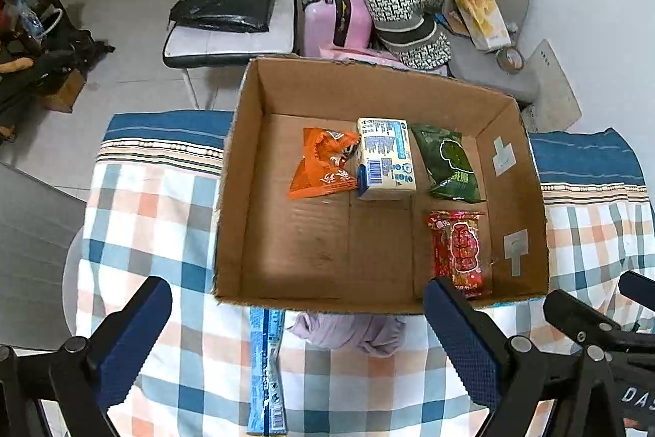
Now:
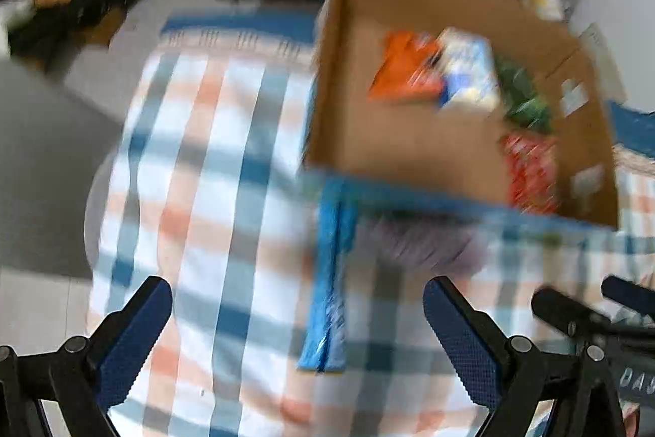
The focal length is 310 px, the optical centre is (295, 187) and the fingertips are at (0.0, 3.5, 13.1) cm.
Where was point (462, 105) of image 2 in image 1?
[380, 193]
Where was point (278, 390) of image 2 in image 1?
out of view
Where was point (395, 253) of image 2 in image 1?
[321, 337]
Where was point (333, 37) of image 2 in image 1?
[248, 144]
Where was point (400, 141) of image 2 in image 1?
[320, 238]
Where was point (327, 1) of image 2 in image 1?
[236, 112]
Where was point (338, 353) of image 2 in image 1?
[278, 420]
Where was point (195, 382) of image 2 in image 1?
out of view
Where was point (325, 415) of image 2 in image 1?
out of view
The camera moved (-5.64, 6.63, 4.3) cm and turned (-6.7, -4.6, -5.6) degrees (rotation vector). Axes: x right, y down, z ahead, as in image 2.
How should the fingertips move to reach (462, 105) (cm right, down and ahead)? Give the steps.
Same point in image 1: (380, 193)
Lens distortion: too large to triangulate
Estimated depth ~ 28.5 cm
Right of the camera ~ 17.7 cm
Down from the camera ~ -8.7 cm
From the fingertips = (right, down, depth) - fingertips = (17.7, -8.7, 28.5) - (0.0, 3.5, 13.1) = (17.7, -12.2, 15.4) cm
Is that point where the fingertips would close? no
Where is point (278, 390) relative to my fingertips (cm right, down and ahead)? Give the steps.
Same point in image 1: out of view, so can't triangulate
Estimated depth ~ 24.0 cm
Right of the camera ~ -1.5 cm
Down from the camera ~ 18.7 cm
From the fingertips = (right, down, depth) - fingertips = (-1.5, 18.7, 24.0) - (0.0, 3.5, 13.1) = (-1.5, 15.2, 10.9) cm
Is that point where the fingertips would close? no
